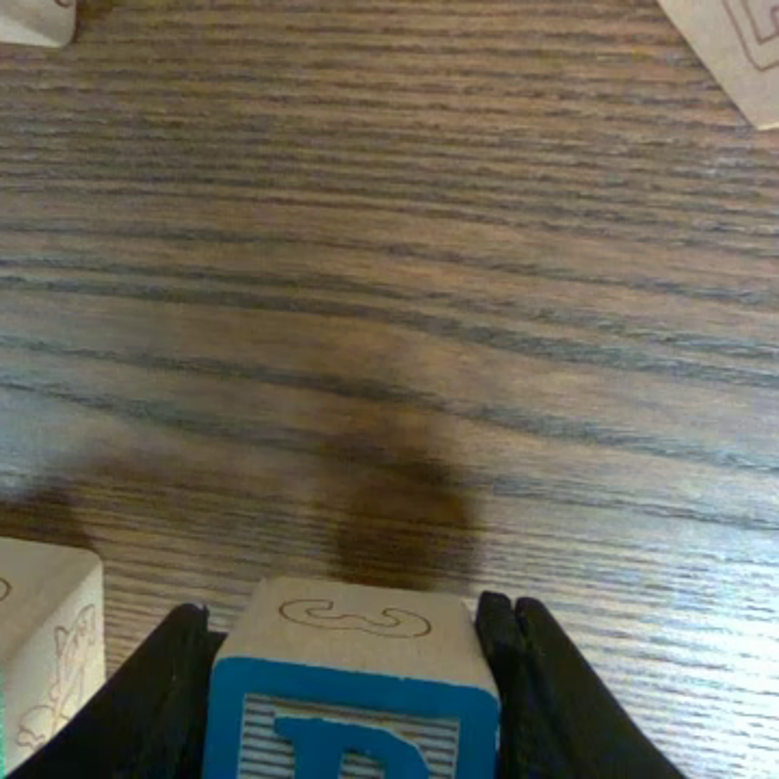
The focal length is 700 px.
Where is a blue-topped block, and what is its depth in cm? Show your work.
Location: (351, 684)
Opposite edges: (213, 678), (492, 678)
Size in pixels = 492 − 213 = 279 px
Actual size ≈ 2.9 cm
Distance = focal length × actual size ÷ size in pixels = 700 × 2.9 ÷ 279 = 7.3 cm
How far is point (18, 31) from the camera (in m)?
0.095
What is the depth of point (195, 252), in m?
0.103
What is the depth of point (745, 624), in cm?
10.3
